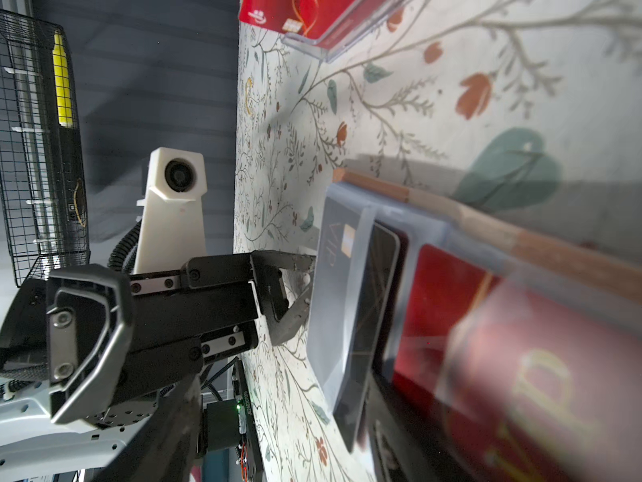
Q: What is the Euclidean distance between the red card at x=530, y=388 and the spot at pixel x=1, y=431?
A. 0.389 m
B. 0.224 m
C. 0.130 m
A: A.
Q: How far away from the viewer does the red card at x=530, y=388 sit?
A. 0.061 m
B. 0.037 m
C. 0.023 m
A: A.
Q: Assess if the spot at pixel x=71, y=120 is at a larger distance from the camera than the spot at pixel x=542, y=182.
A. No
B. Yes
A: B.
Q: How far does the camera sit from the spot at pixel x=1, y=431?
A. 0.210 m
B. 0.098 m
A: A.
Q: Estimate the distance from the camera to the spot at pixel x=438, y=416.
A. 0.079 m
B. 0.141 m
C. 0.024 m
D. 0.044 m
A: A.
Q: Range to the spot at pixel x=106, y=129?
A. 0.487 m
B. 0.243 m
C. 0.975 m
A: A.
